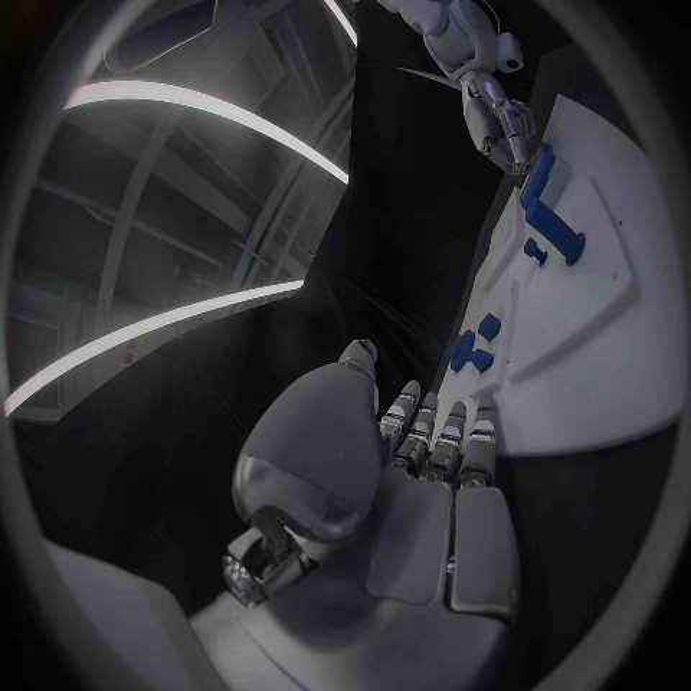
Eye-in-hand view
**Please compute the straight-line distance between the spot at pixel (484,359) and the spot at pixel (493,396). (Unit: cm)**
About 2.6 centimeters

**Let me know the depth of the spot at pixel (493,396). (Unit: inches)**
About 4.7 inches

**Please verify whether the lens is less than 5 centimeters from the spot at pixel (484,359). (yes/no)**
No

